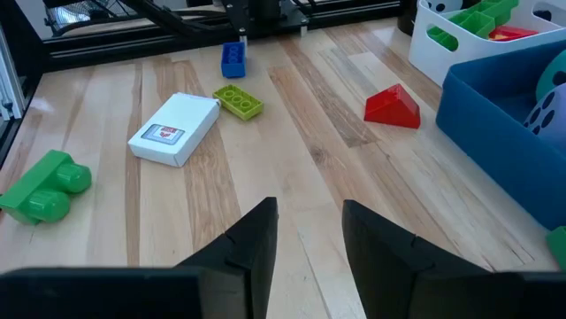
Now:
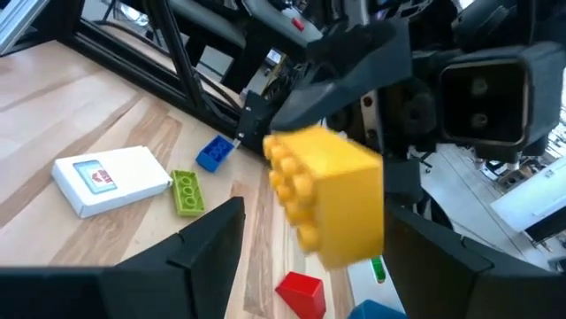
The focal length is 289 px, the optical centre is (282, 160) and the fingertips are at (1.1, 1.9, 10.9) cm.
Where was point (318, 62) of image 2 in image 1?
out of view
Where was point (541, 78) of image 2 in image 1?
out of view
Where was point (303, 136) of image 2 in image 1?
out of view
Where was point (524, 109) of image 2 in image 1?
out of view
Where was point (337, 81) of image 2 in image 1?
out of view
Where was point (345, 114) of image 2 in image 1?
out of view
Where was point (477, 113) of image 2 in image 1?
out of view
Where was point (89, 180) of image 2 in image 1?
[161, 139]
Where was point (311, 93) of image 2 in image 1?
out of view
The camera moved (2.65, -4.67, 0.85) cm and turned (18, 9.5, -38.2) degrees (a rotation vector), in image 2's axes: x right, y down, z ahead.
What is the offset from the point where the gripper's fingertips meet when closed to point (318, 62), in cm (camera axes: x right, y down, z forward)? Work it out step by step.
Same point in image 1: out of view, so can't triangulate
Depth ~ 16.8 cm
Right of the camera = (x - centre x) * depth / focal length = (318 - 282) * 16.8 / 289 = 2.1 cm
Down from the camera = (y - centre y) * depth / focal length = (62 - 160) * 16.8 / 289 = -5.7 cm
From the fingertips = (right, down, depth) - fingertips = (2.1, -5.7, 16.8) - (1.1, 1.9, 10.9) = (1.0, -7.6, 5.9) cm
If I closed now, would that point be between the fingertips? no
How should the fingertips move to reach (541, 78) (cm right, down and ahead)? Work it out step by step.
Same point in image 1: out of view, so can't triangulate
Depth ~ 13.6 cm
Right of the camera = (x - centre x) * depth / focal length = (541 - 282) * 13.6 / 289 = 12.2 cm
Down from the camera = (y - centre y) * depth / focal length = (78 - 160) * 13.6 / 289 = -3.9 cm
From the fingertips = (right, down, depth) - fingertips = (12.2, -3.9, 13.6) - (1.1, 1.9, 10.9) = (11.1, -5.8, 2.7) cm
If I closed now, would that point be between the fingertips? no
